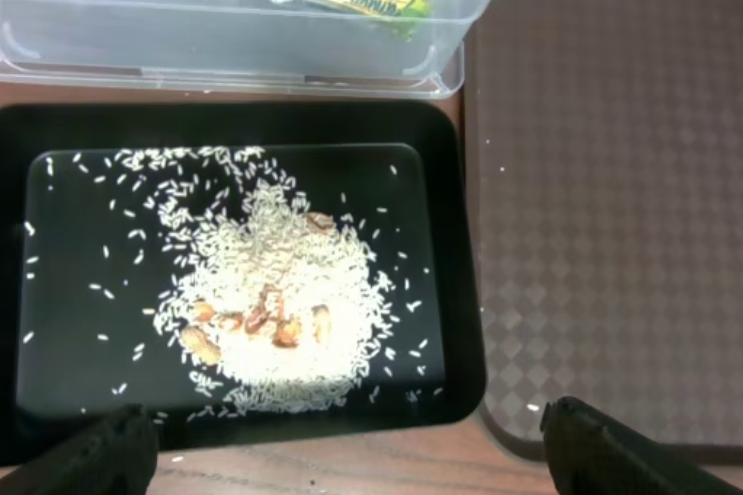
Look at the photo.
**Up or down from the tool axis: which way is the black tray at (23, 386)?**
down

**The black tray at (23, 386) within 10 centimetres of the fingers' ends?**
nope

